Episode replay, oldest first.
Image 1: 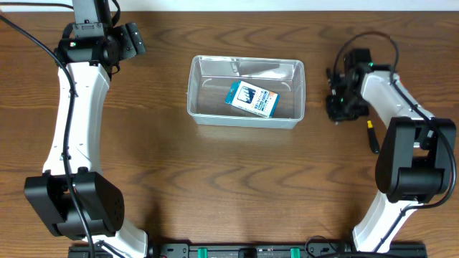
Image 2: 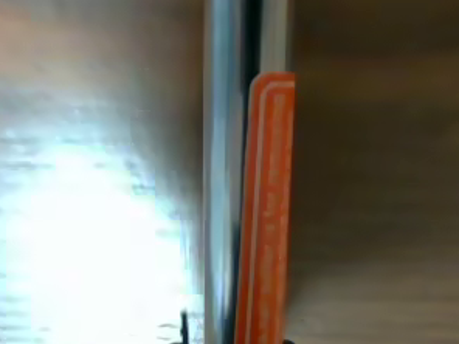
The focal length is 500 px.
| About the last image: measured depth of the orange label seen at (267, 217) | 6.2 cm |
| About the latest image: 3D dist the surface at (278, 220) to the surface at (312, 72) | 4.1 cm |
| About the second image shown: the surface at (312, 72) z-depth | 9.4 cm |
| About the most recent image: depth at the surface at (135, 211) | 10.5 cm |
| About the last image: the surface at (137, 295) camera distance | 11.3 cm |
